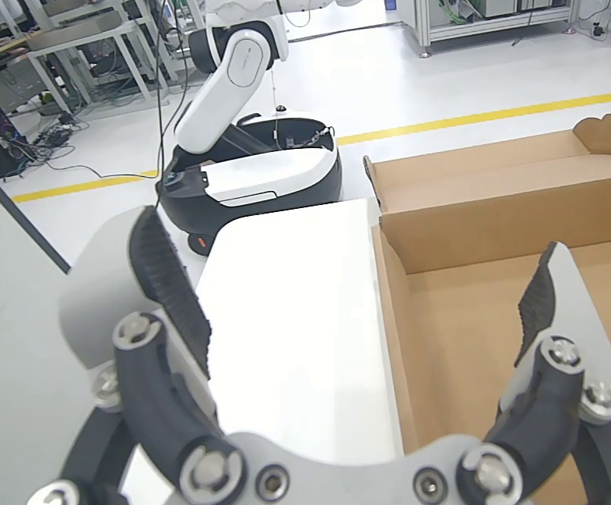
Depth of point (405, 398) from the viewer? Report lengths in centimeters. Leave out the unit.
20.5

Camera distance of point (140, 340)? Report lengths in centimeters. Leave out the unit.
8.6

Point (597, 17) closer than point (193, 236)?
no

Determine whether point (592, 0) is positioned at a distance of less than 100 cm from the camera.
no

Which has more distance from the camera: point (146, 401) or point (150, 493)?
point (150, 493)

